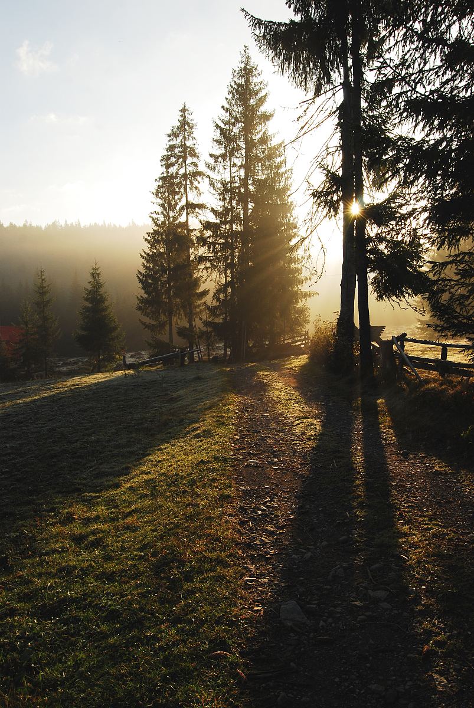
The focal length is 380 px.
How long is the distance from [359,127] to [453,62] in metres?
2.08

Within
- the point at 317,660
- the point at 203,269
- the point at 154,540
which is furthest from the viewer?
the point at 203,269

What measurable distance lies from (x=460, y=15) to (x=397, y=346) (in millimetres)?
7804

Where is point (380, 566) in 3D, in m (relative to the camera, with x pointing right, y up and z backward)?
(1.72, -2.55, -4.58)

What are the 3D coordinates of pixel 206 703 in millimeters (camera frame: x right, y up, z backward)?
(-249, -2840, -3105)

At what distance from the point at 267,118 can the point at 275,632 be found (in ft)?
92.2

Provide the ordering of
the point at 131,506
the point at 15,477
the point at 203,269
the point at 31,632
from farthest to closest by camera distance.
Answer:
the point at 203,269 > the point at 15,477 > the point at 131,506 > the point at 31,632

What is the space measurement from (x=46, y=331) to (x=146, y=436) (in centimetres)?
4481

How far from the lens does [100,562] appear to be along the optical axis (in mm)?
5242

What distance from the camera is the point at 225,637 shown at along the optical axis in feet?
12.3

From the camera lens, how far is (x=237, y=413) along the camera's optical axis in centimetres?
1127

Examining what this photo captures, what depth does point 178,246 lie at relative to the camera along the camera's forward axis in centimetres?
2898

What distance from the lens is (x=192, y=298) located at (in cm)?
3005

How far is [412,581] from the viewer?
14.0ft

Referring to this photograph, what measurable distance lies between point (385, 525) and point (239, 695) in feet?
9.85

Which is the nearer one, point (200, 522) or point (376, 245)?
point (200, 522)

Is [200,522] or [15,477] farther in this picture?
[15,477]

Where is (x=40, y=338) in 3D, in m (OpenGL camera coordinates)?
(-25.04, 1.92, -48.72)

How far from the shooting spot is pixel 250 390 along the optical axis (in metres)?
14.0

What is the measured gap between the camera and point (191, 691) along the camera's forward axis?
3223 mm

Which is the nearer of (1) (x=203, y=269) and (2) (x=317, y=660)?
(2) (x=317, y=660)

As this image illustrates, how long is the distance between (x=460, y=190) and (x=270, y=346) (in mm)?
21534

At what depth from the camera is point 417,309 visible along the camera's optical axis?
37.4 feet
